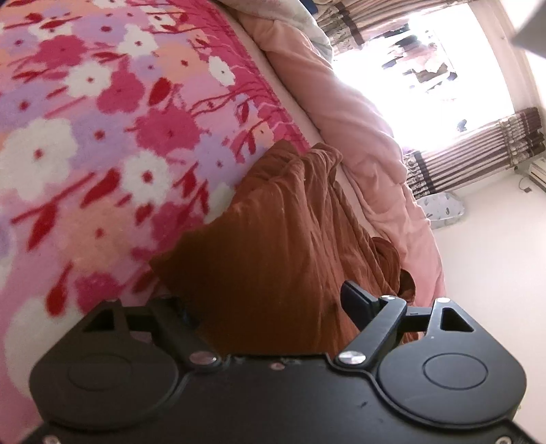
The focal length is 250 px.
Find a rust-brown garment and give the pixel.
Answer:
(290, 232)

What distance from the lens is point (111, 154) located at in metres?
0.124

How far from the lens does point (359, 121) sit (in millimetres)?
548

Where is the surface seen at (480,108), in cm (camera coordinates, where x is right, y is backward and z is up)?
(230.8, -200.9, 129.9)

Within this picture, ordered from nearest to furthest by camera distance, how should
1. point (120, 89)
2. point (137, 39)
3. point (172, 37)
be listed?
1. point (120, 89)
2. point (137, 39)
3. point (172, 37)

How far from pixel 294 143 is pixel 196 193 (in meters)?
0.227

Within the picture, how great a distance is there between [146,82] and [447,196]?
105.75 inches

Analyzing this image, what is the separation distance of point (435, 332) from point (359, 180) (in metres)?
0.621

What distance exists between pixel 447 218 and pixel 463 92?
1.555m

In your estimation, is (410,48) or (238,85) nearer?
(238,85)

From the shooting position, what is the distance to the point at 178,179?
0.164 meters

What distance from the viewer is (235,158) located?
22.7cm

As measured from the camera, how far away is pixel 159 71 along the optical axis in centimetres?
17.4

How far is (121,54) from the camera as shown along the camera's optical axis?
141 millimetres

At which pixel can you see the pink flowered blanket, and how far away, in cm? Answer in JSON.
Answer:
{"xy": [85, 143], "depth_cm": 10.9}

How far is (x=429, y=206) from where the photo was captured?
221.9cm

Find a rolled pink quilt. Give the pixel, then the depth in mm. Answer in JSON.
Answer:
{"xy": [358, 129], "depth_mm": 560}

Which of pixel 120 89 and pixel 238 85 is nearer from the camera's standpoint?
pixel 120 89

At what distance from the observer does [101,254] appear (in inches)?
4.13

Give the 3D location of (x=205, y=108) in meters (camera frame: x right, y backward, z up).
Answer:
(-0.067, -0.213, 0.105)
